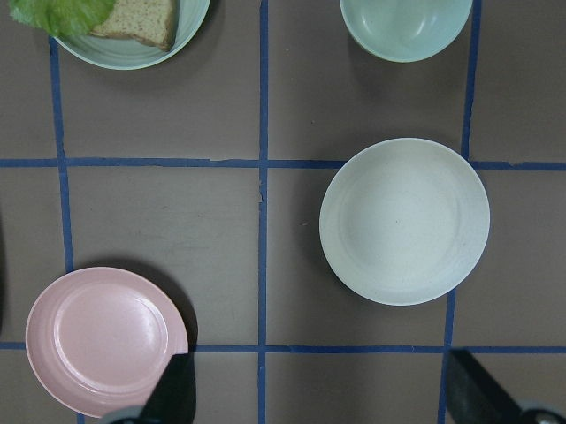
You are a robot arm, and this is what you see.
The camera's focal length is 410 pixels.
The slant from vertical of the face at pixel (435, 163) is 61 degrees.
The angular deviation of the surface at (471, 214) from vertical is 60 degrees.
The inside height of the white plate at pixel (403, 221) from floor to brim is 2.0 cm.
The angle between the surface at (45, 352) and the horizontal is 30 degrees.
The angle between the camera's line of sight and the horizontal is 80 degrees.
